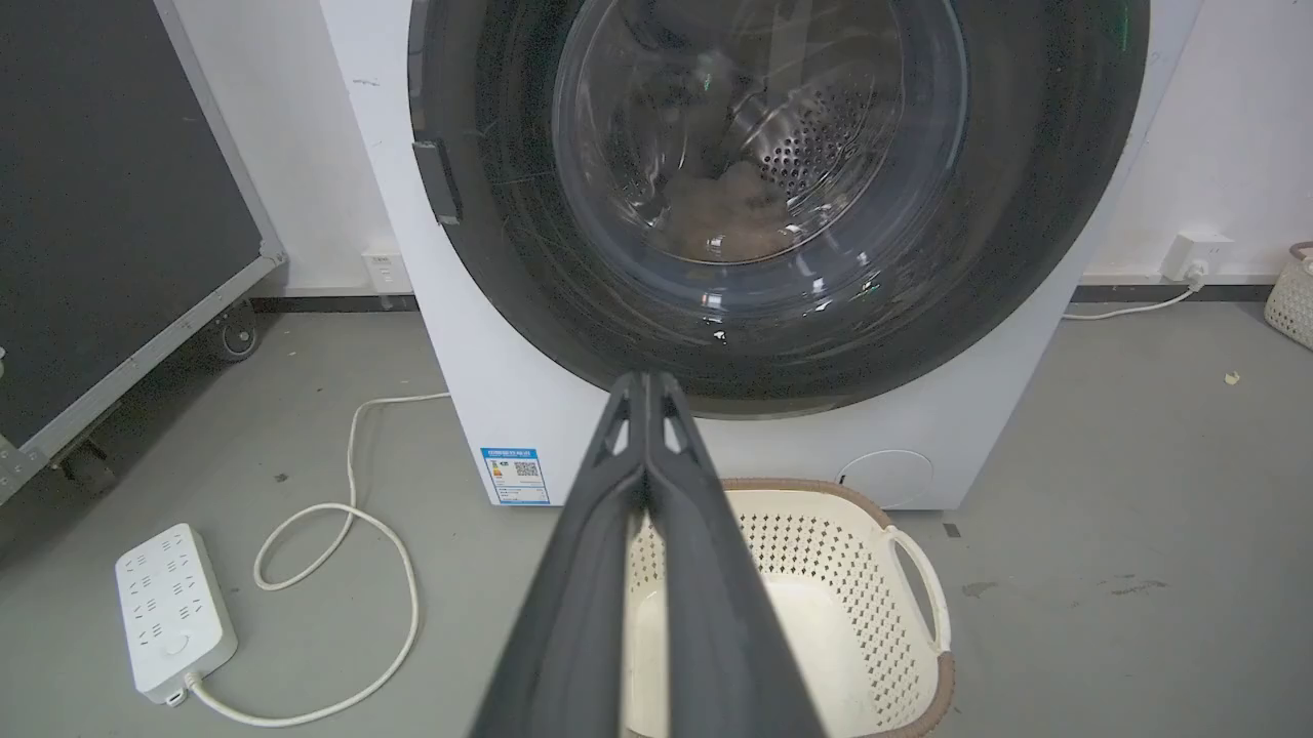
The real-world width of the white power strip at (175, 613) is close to 0.110 metres.
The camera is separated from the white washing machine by 0.436 metres.
